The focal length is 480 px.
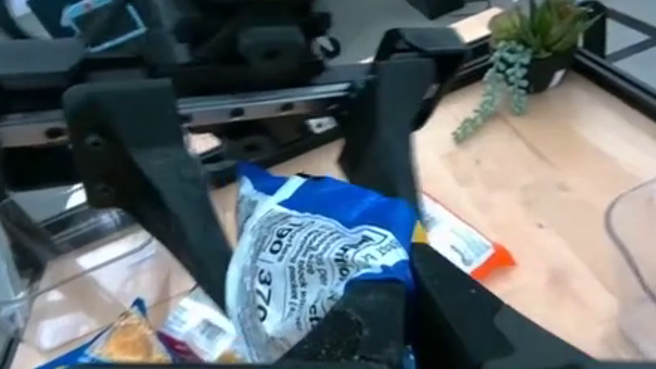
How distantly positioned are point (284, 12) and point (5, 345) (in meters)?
0.557

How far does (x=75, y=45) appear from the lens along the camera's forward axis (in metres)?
0.151

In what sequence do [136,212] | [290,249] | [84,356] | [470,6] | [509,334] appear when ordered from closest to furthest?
[509,334] < [290,249] < [136,212] < [84,356] < [470,6]

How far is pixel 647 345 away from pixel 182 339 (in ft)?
1.188

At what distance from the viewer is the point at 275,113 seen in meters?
0.194

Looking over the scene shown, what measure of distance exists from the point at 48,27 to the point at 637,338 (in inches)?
101.54

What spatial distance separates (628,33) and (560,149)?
195.5cm

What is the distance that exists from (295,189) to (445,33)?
4.79 inches

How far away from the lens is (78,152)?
0.496 ft

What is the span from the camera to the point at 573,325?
1.147 ft

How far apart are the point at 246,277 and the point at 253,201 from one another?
0.020 metres

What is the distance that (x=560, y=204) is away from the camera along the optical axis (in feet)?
1.426

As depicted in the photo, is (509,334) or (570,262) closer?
(509,334)

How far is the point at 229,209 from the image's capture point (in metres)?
0.596

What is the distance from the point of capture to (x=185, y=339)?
420mm

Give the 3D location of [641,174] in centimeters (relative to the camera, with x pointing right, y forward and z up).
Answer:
(28.9, 42.6, 0.9)

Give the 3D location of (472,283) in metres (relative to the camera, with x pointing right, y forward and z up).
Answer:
(0.025, 0.082, -0.017)

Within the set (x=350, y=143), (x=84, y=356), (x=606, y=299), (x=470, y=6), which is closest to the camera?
(x=350, y=143)

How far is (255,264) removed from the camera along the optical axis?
11.6 cm

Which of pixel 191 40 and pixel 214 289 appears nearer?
pixel 214 289

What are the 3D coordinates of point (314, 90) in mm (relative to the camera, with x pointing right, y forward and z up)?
(-5, 197, 39)

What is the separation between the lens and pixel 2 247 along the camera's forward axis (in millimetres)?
579

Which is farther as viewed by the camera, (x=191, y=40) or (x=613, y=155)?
(x=613, y=155)
